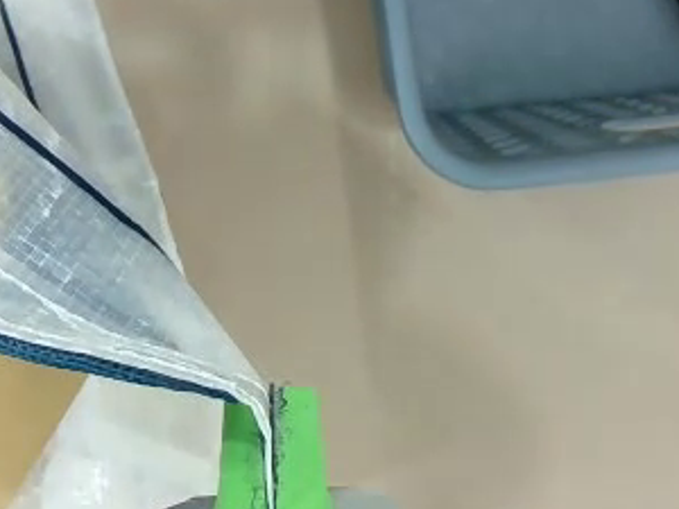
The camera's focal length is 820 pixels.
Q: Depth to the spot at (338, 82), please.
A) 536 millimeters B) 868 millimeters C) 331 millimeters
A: C
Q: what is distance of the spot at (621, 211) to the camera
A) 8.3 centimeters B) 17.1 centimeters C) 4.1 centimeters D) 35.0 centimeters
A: D
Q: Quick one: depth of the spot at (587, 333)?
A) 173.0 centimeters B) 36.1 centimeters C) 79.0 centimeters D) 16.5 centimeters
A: B
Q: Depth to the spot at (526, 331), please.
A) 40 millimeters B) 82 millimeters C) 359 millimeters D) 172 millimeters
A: C
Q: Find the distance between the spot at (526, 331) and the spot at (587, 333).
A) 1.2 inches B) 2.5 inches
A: A
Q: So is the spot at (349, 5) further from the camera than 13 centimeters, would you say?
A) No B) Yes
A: B
